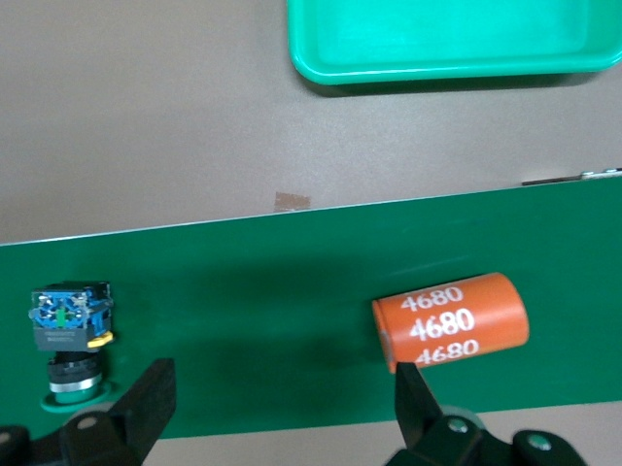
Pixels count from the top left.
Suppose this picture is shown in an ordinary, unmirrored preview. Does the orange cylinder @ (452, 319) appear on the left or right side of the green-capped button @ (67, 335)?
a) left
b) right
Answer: b)
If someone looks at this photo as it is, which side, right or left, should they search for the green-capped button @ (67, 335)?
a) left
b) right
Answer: a)
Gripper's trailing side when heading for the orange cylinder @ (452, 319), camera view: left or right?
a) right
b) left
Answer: b)
